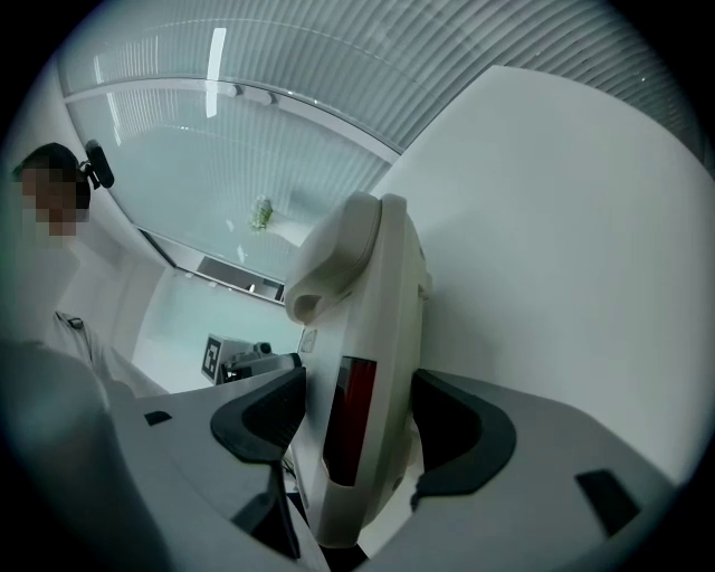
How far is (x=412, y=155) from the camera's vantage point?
26.1cm

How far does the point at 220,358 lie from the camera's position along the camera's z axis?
16.8 centimetres

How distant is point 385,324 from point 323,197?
557mm

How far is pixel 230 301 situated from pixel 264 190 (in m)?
1.71

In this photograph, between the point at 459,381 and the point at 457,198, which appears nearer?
the point at 459,381

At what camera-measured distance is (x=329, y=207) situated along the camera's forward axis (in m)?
0.55

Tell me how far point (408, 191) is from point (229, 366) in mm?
351

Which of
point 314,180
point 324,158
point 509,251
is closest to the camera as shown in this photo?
point 509,251

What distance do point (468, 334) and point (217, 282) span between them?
2.31 meters

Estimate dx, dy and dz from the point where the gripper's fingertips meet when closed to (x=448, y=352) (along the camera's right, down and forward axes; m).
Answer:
(0.073, -0.002, 0.003)

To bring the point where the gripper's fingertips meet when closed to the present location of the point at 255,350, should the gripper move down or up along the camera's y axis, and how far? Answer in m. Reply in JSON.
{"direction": "down", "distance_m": 0.044}

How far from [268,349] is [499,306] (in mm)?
279

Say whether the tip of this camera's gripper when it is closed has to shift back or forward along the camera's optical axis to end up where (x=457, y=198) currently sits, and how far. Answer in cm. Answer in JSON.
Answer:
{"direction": "forward", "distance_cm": 3.9}

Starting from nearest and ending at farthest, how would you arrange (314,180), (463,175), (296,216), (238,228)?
(463,175) < (314,180) < (296,216) < (238,228)

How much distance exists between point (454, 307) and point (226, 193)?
2.614 feet

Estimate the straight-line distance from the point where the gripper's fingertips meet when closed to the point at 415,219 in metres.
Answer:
0.19

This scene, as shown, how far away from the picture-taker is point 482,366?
0.08m

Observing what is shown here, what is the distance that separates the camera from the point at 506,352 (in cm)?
7.5

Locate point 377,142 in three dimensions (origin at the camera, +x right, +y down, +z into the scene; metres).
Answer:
(0.043, -0.320, 0.316)

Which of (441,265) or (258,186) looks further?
(258,186)

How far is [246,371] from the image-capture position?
16.0cm

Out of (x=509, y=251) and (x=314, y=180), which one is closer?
(x=509, y=251)

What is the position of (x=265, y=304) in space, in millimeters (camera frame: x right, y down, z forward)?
(-1091, 247, 1835)

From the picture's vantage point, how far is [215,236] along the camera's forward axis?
0.76 m

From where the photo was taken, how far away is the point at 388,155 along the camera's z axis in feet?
1.11

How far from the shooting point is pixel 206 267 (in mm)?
1623

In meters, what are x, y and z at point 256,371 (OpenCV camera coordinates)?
(-0.112, 0.097, 0.157)
